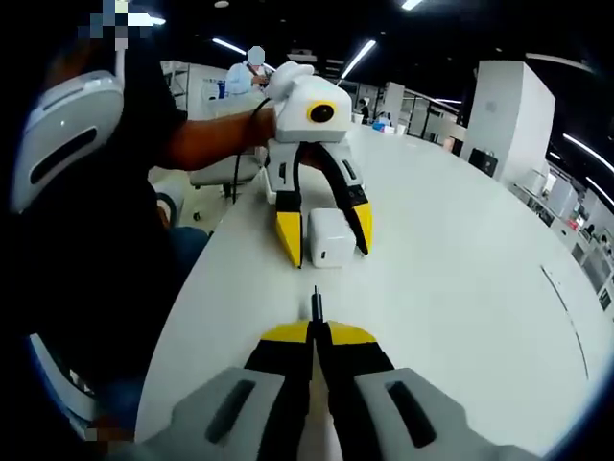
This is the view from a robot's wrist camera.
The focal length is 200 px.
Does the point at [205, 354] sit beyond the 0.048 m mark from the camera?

yes

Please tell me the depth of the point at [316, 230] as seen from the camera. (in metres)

0.176 m

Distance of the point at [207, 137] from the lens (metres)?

0.252 m

